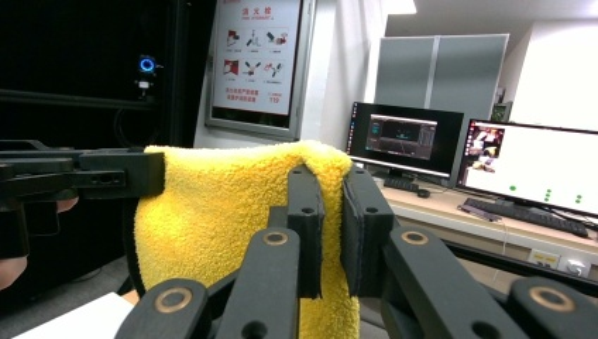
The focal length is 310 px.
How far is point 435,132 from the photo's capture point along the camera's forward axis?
5.528 feet

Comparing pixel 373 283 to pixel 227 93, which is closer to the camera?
pixel 373 283

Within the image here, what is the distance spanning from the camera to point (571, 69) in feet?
9.083

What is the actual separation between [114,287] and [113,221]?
1.190ft

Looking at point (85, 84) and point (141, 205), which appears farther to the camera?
point (85, 84)

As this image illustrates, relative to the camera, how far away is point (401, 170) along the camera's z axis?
1794 millimetres

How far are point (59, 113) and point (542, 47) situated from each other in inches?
146.93

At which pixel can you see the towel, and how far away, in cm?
(233, 218), 14.1 cm

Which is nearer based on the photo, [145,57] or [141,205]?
[141,205]

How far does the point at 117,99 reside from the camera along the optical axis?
1.467 m

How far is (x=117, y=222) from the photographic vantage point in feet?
5.808

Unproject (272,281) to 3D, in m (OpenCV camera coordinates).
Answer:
(-0.004, 0.019, 0.052)

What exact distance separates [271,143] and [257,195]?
1.536 meters

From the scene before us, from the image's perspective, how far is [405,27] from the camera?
12.682 ft

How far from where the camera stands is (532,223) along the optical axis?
1276mm

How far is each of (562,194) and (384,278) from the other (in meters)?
1.743

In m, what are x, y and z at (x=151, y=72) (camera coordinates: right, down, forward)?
(-0.732, -0.481, 1.522)

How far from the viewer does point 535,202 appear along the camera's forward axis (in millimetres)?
1432
